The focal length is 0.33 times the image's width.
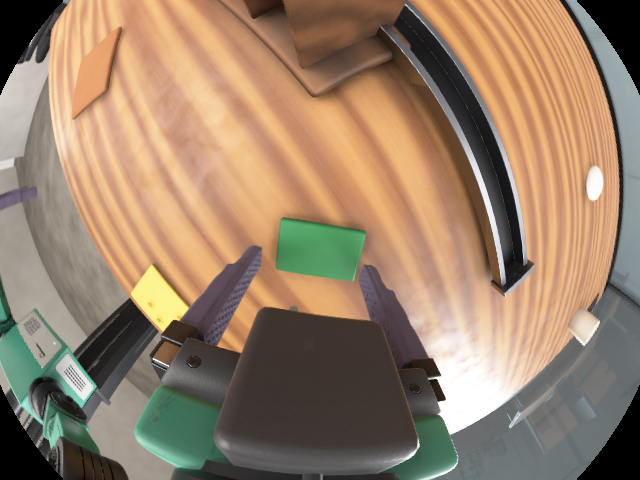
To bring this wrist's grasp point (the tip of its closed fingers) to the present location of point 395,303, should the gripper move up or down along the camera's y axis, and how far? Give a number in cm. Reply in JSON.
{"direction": "down", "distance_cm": 1.8}

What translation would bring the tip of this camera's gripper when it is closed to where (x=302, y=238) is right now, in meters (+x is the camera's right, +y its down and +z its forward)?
(-0.008, -0.021, 0.004)

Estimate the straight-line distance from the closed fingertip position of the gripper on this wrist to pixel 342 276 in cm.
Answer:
3.3

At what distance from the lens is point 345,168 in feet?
0.526

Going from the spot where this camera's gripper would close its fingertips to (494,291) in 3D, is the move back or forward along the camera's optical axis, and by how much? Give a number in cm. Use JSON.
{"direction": "forward", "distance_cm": 3.5}

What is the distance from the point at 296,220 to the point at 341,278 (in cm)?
6.4

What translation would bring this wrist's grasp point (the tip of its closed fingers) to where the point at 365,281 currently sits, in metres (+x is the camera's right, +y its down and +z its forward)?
(0.040, 0.011, -0.015)

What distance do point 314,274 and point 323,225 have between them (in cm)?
4.5

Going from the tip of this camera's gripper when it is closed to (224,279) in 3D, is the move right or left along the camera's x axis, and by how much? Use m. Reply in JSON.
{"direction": "left", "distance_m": 0.046}

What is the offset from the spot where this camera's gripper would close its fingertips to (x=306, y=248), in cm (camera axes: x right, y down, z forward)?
(-0.5, -1.3, 0.7)

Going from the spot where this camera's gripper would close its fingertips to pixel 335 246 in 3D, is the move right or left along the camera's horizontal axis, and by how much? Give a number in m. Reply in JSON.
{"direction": "right", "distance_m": 0.019}

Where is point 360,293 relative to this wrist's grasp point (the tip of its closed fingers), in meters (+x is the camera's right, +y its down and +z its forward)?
(0.046, 0.032, 0.031)

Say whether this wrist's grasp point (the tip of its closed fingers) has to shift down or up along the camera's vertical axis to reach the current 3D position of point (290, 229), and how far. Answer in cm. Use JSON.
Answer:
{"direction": "up", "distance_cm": 2.8}

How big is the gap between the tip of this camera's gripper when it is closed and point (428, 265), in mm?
115

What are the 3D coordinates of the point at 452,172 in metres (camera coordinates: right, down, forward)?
(0.119, -0.061, 0.158)

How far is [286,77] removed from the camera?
0.440 ft

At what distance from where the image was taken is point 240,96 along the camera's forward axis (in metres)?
0.139

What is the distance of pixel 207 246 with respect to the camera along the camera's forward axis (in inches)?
7.23

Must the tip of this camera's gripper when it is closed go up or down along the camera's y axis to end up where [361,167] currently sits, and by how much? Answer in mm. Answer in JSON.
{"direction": "up", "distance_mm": 78}

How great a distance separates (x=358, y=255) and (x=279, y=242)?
6.7cm
